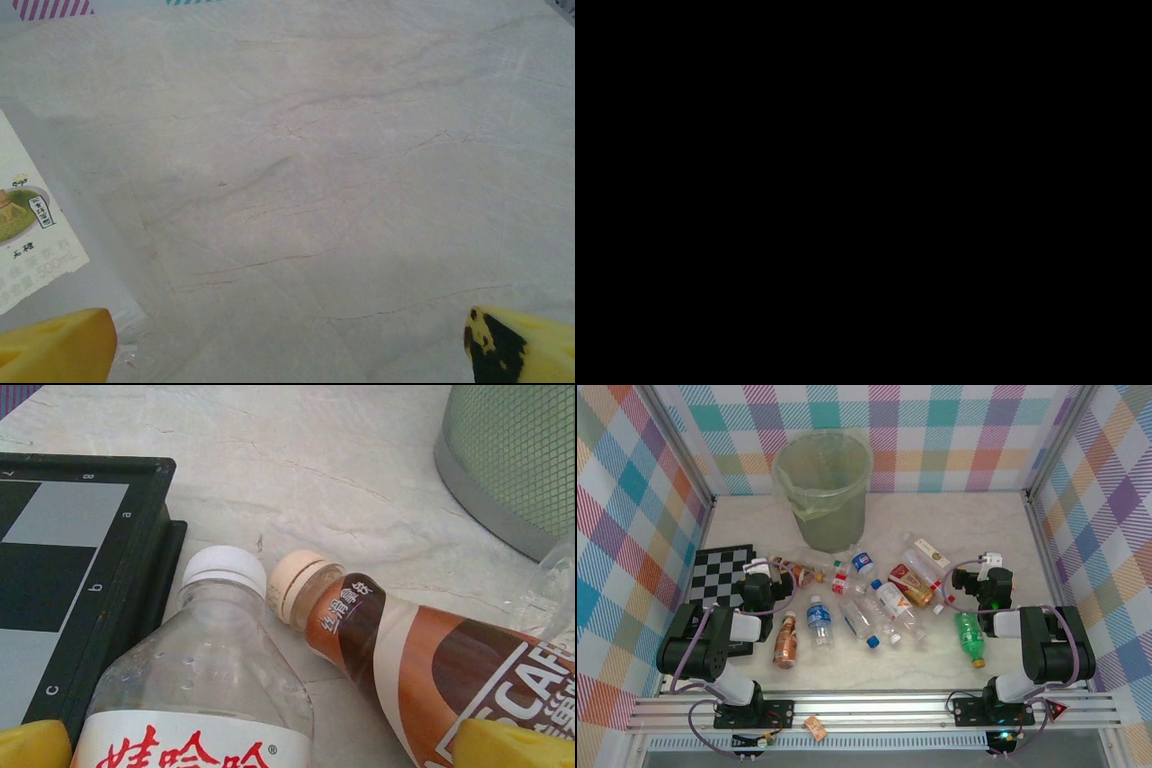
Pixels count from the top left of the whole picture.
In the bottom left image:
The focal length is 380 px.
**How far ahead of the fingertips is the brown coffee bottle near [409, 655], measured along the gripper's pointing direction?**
Close to 2.9 cm.

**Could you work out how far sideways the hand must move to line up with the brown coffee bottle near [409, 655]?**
Around 4.6 cm right.

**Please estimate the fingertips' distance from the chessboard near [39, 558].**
11.2 cm in a straight line.

